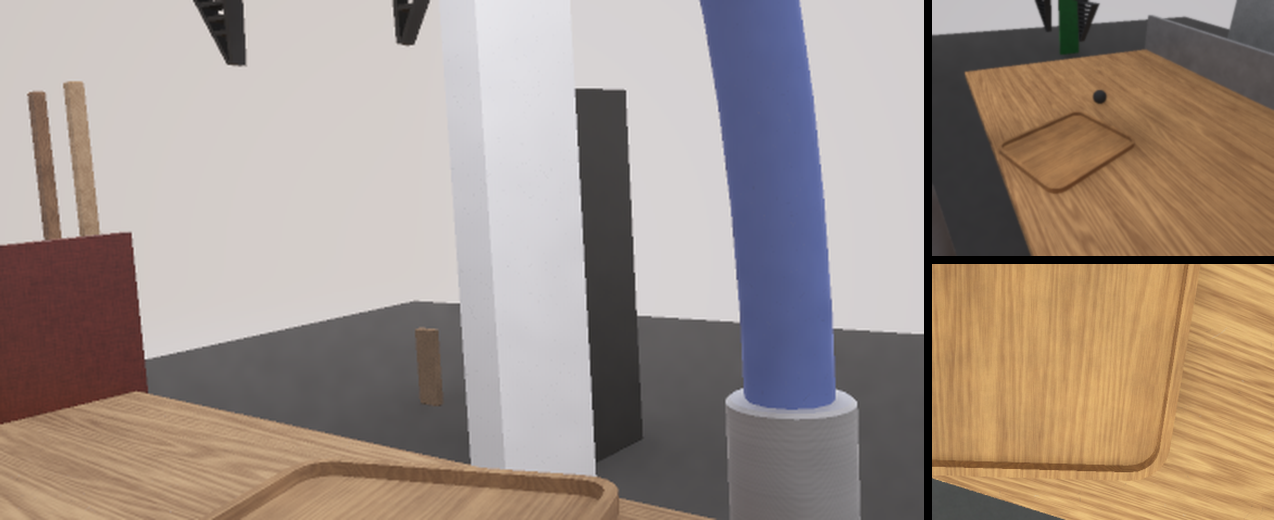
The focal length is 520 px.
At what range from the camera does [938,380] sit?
0.374m

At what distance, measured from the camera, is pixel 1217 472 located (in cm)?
44.0

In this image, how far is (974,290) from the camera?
35.1 cm

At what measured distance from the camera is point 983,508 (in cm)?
134.6

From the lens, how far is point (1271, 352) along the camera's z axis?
40.1 cm

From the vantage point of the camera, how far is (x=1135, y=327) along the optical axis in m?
0.376

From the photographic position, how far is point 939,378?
1.225 feet

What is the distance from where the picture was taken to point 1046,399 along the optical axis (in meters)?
0.391
